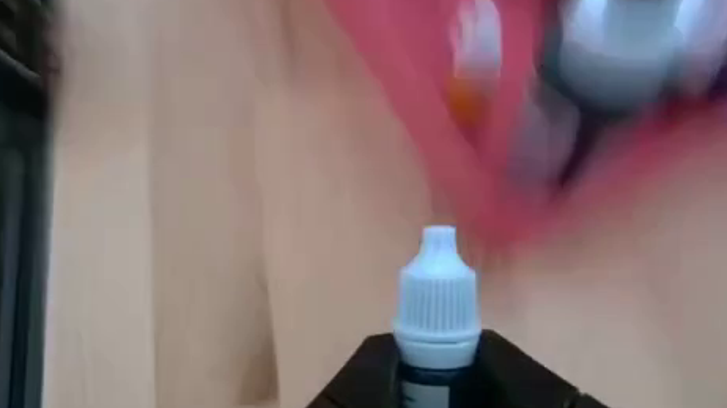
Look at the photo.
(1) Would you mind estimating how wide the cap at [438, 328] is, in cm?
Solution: Somewhere near 1.5 cm.
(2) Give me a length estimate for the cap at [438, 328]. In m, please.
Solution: Around 0.027 m long.
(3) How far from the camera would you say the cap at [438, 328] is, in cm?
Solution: Roughly 9.0 cm from the viewpoint.
